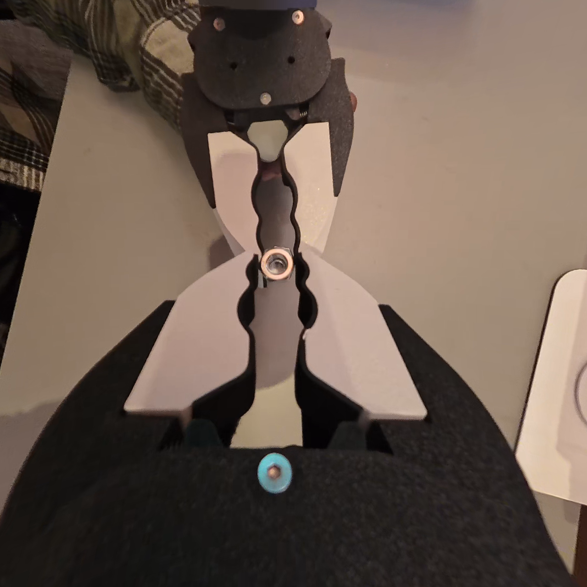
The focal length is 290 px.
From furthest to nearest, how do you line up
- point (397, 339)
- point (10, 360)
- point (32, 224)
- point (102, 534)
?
point (32, 224), point (10, 360), point (397, 339), point (102, 534)

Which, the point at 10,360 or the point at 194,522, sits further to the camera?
the point at 10,360

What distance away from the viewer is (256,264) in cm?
11.7

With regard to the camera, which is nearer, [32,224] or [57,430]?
[57,430]

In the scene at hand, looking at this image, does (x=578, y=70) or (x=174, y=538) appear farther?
(x=578, y=70)

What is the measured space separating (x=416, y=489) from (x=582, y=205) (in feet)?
1.333

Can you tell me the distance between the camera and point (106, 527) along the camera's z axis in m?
0.043

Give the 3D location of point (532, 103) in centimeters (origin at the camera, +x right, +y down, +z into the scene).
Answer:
(25.0, -20.3, 30.5)

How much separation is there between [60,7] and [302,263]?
30.2cm

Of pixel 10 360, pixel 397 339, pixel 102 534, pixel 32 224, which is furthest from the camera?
pixel 32 224

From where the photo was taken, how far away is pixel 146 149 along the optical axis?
10.31 inches

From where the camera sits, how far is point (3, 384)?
0.255 metres

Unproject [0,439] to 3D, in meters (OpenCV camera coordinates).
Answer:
(-0.271, 0.133, 0.256)

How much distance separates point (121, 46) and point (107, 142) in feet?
0.267

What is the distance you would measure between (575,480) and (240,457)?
0.420 m

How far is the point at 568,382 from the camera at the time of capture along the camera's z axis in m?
0.313

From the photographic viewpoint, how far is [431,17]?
0.290 metres

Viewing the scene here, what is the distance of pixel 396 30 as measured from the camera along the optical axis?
286mm

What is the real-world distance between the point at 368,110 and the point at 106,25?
0.243 meters

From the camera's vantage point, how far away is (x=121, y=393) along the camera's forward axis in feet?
0.212

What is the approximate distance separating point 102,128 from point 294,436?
35.2cm

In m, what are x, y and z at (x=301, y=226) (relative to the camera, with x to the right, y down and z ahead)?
(0.003, -0.040, 0.164)

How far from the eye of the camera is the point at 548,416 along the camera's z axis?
312 millimetres
